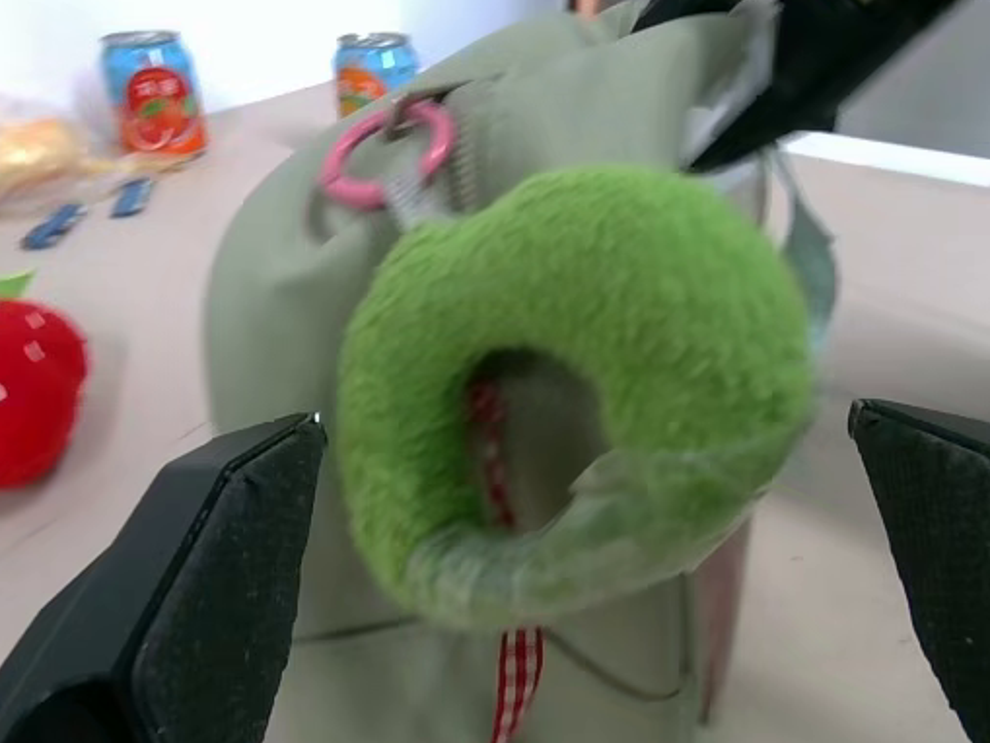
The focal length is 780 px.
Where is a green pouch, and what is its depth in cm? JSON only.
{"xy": [426, 722], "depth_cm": 14.6}
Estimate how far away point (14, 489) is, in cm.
28.7
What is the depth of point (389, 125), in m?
0.142
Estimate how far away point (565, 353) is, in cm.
9.6
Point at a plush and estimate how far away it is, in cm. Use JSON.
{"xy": [625, 273], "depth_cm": 8.9}
